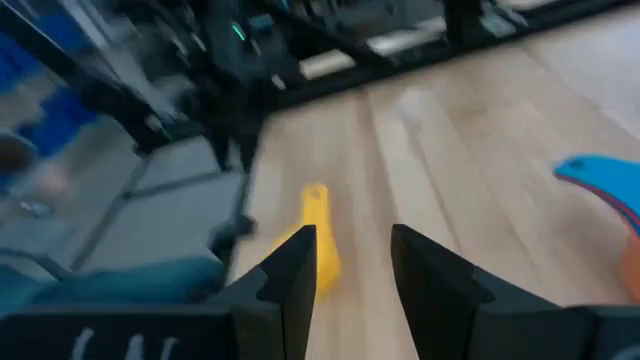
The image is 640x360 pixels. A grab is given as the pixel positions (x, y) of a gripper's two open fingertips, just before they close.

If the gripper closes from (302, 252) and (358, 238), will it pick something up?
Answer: Yes

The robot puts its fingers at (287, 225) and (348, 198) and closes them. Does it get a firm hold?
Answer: Yes

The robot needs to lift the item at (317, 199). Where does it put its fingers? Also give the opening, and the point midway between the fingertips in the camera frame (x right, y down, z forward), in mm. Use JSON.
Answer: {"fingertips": [[318, 249], [341, 240]], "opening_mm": 24, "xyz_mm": [9, 63, 319]}

